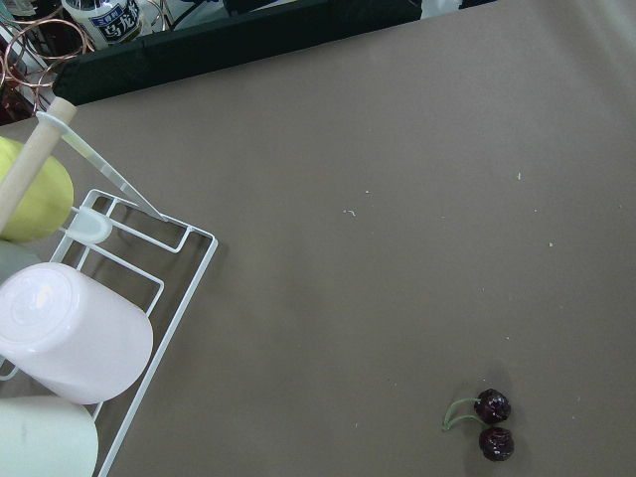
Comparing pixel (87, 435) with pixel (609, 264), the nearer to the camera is pixel (87, 435).
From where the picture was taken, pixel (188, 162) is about forty-five centimetres away.
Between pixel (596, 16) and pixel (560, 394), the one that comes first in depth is pixel (560, 394).
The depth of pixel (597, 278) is forty-one centimetres.
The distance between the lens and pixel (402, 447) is thirty-seven centimetres.
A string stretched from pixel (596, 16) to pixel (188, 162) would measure forty-six centimetres.
